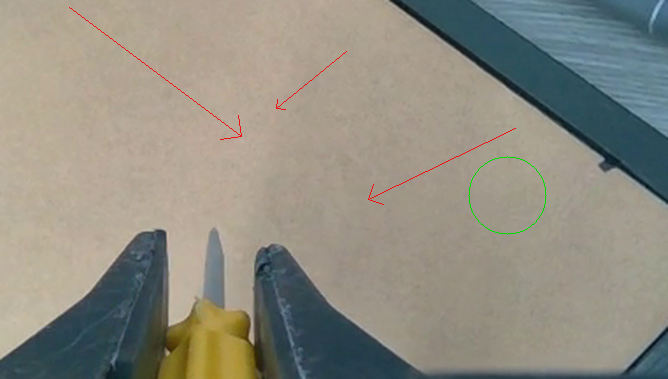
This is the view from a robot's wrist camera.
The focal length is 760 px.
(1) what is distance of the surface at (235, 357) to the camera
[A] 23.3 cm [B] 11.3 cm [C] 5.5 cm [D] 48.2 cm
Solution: B
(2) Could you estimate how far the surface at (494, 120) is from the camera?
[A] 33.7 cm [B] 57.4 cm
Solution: A
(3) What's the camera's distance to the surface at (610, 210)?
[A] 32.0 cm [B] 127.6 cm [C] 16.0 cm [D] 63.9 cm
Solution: A
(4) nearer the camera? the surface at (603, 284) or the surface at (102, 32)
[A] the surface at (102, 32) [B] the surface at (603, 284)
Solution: B
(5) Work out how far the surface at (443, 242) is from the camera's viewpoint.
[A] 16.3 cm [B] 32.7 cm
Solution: B
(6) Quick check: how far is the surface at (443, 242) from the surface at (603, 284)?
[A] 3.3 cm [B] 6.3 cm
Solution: B
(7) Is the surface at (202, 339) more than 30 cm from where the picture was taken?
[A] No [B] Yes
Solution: A
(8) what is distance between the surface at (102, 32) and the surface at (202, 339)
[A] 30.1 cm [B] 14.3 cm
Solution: A
